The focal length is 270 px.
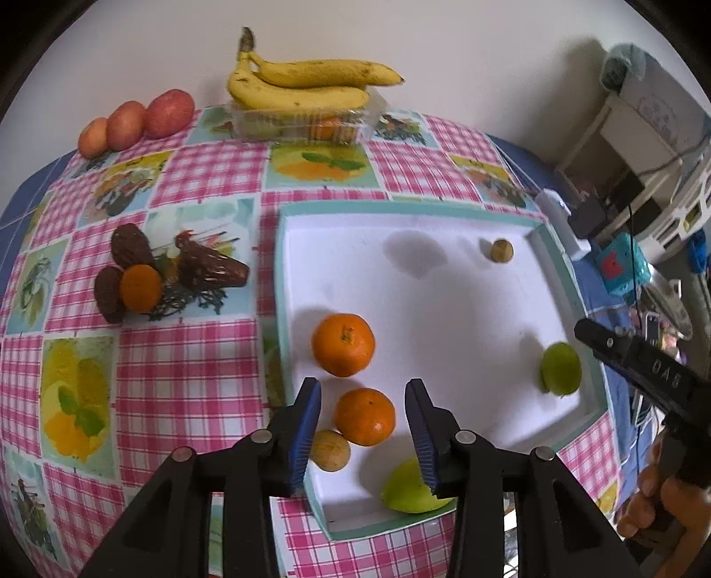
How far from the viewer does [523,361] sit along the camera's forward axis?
0.213m

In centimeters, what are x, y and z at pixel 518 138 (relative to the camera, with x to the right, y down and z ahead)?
(34.4, -37.7, 42.8)

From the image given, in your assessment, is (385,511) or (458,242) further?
(458,242)

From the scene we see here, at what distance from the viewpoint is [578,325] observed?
0.514 ft

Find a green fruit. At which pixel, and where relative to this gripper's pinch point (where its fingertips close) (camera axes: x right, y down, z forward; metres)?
[410, 491], offset (0.029, 0.067, -0.001)

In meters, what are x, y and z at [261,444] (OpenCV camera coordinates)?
(-0.029, 0.039, 0.070)

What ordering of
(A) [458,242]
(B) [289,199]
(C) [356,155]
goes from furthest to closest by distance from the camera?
(C) [356,155] > (A) [458,242] > (B) [289,199]

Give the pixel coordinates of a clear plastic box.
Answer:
(307, 119)

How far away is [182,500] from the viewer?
0.044 metres

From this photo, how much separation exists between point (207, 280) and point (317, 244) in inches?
3.60

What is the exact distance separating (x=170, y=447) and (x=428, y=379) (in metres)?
0.191

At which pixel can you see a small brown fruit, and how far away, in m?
[502,250], 0.234 m

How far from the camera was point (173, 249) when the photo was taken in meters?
0.192

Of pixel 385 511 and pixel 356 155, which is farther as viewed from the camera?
pixel 356 155

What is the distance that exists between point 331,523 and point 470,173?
0.409 meters

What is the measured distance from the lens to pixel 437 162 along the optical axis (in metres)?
0.315

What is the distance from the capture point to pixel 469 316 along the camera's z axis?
0.218 meters

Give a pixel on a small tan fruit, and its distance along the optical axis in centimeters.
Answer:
(330, 449), 14.0 centimeters

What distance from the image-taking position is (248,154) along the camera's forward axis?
0.826 feet

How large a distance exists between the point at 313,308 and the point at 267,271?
5.0cm

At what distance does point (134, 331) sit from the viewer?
160 millimetres
